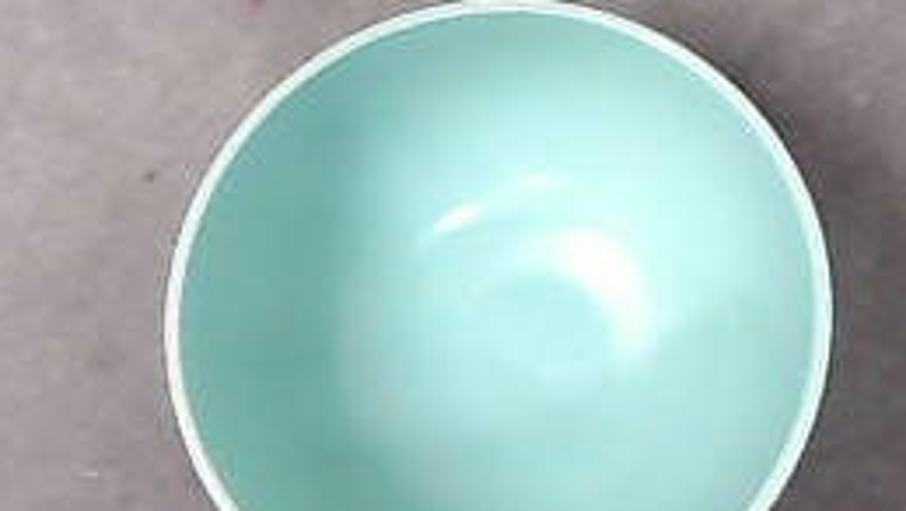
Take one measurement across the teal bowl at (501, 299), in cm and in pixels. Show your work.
Actual size ≈ 11.3 cm
Edge pixels: (225, 144), (775, 492)
Size in pixels = sqrt((775 - 225)^2 + (492 - 144)^2) = 651 px
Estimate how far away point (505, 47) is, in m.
0.299
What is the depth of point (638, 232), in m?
0.318
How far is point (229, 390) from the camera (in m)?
0.299
